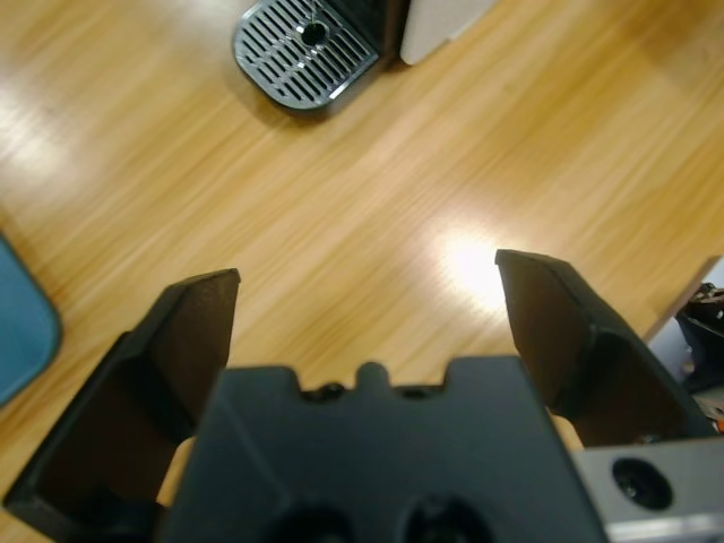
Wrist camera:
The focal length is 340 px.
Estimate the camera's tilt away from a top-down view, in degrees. 6°.
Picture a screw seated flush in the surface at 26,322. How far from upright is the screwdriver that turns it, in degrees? 0°.
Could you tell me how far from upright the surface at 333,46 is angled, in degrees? 83°.
